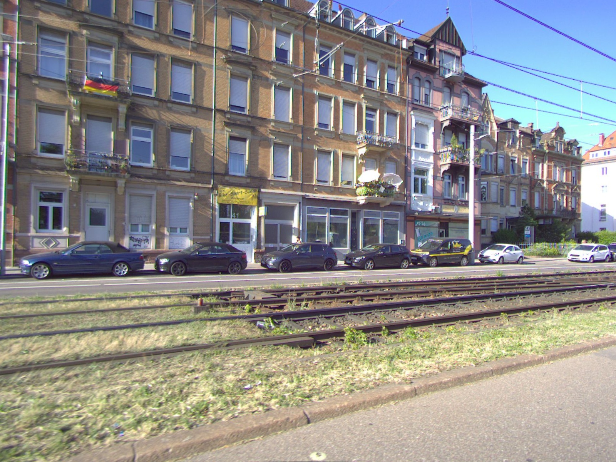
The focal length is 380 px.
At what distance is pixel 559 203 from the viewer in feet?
169

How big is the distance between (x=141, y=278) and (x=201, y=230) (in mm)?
7413

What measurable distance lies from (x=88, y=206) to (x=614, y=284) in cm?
2300

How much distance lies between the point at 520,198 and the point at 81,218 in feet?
159

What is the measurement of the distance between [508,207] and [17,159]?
47281 millimetres

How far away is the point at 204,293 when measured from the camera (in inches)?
358

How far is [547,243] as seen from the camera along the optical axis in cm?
3988

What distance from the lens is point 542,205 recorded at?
162 ft

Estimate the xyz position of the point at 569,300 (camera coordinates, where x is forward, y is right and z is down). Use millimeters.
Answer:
(8703, 6027, 1540)

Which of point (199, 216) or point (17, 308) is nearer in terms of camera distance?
point (17, 308)

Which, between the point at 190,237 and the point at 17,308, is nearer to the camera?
the point at 17,308

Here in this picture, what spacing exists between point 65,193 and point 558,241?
4730 centimetres

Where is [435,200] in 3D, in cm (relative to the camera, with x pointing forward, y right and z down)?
(3124, 1051, -246)

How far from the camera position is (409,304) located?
323 inches

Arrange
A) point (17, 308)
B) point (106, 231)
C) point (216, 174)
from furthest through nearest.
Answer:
point (216, 174), point (106, 231), point (17, 308)

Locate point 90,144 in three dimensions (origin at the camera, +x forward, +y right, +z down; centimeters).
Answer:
(1921, -1100, -418)

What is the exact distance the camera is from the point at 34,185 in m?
18.0

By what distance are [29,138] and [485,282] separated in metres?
20.4

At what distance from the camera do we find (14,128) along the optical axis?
17582 mm

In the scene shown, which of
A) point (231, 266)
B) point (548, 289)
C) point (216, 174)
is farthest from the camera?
point (216, 174)

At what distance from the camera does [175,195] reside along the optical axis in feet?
69.7

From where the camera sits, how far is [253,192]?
907 inches
